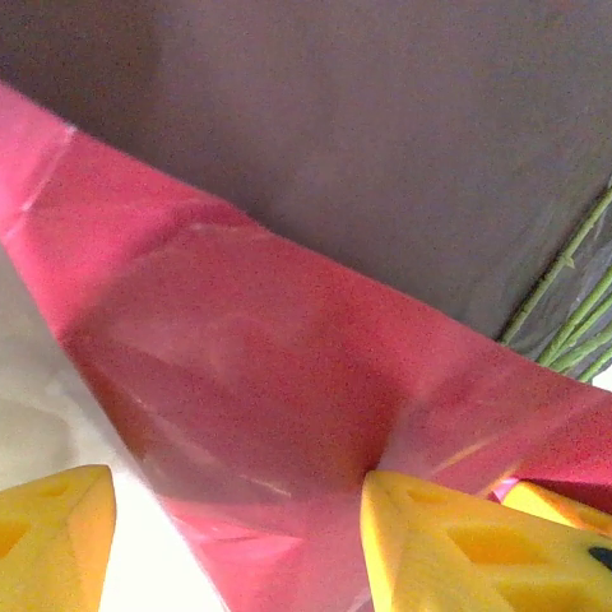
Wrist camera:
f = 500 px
[request] how far forward must the claw go to be level with the green stem at pixel x=565, y=255
Report lengths in inches. No need to be exact.
[reply] about 6 inches
[request] How far does the green stem at pixel x=565, y=255 sit to either side of the jaws, in inches? No need to be exact.
[reply] 6 inches right
